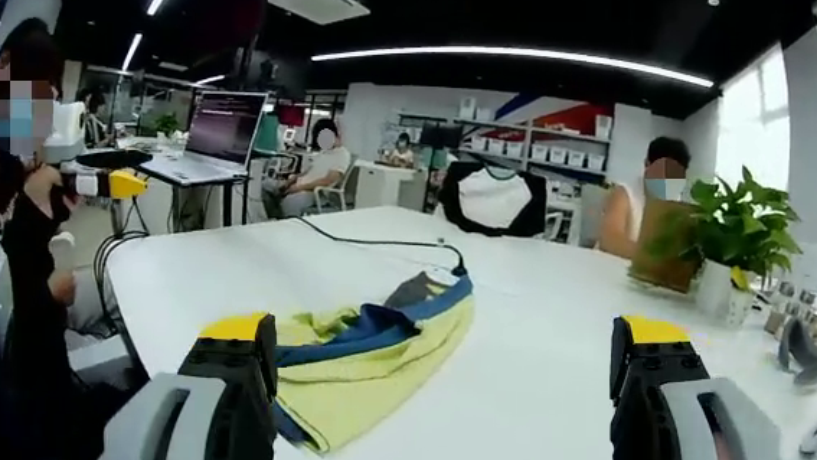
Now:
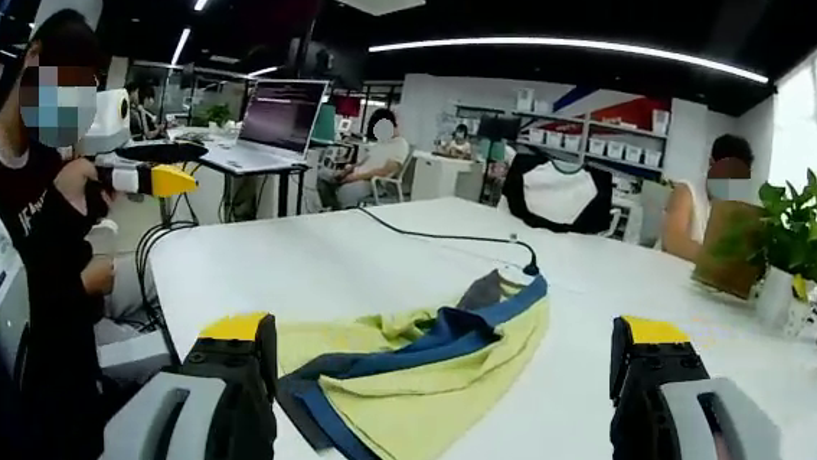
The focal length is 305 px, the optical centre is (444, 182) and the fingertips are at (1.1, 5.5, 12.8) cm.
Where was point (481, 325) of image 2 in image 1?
[403, 320]
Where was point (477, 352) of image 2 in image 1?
[398, 344]
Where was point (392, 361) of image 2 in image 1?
[321, 351]
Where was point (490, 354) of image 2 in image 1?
[409, 346]
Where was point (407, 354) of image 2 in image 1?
[333, 345]
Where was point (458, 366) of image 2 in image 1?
[381, 357]
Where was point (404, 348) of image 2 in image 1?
[331, 340]
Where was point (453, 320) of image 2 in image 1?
[376, 316]
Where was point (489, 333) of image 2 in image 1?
[409, 328]
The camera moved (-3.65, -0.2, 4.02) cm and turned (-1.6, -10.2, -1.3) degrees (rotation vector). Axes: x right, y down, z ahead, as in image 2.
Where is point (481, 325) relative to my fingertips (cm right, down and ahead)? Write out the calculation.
In image 1: (403, 320)
Lens distortion: too large to triangulate
Depth by eye ≈ 33.6 cm
Right of the camera ≈ 4.5 cm
Down from the camera ≈ 17.2 cm
Offset = (right, down, depth) - fingertips = (4.5, 17.2, 33.6) - (1.1, 5.5, 12.8) = (3.4, 11.7, 20.8) cm
Between the fingers? no
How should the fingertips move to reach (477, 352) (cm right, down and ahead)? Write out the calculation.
In image 1: (398, 344)
Lens distortion: too large to triangulate
Depth by eye ≈ 29.7 cm
Right of the camera ≈ 3.6 cm
Down from the camera ≈ 18.8 cm
Offset = (right, down, depth) - fingertips = (3.6, 18.8, 29.7) - (1.1, 5.5, 12.8) = (2.5, 13.3, 16.9) cm
Between the fingers? no
